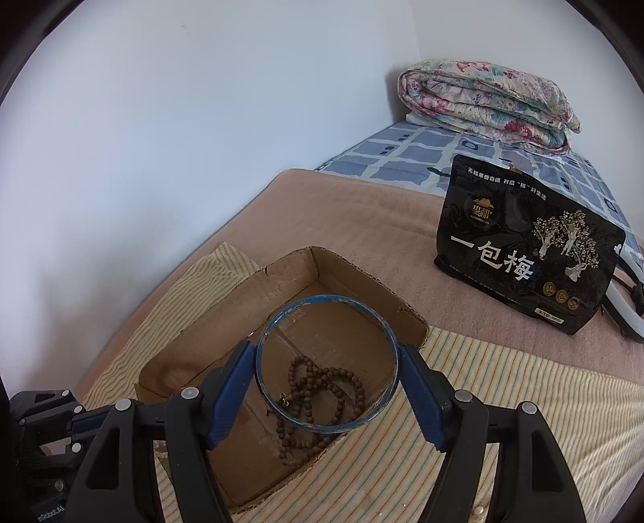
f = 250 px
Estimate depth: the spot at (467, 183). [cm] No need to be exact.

I'd say 23 centimeters.

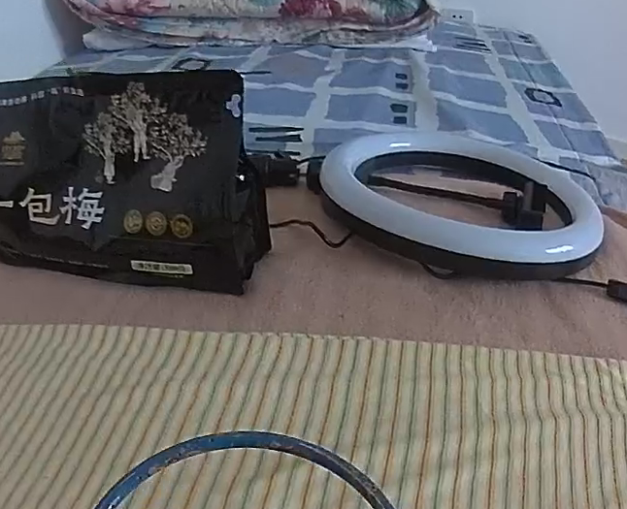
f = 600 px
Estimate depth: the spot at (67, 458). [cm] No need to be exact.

I'd say 29 centimeters.

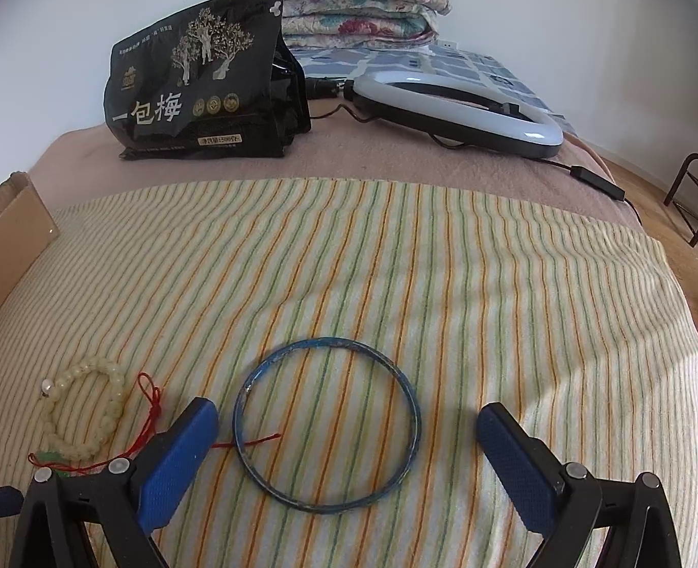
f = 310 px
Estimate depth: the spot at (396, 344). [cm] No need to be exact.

I'd say 13 centimeters.

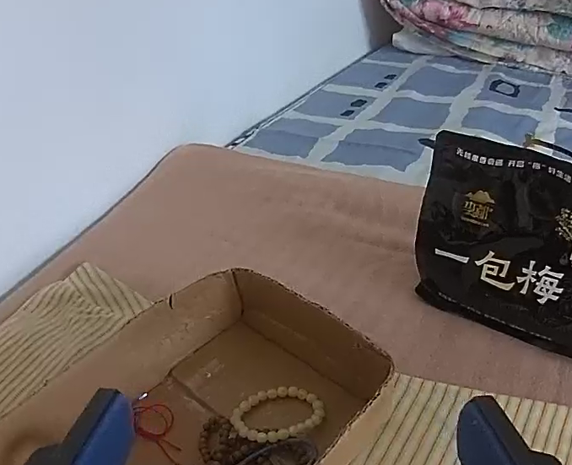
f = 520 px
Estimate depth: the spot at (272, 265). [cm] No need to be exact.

I'd say 51 centimeters.

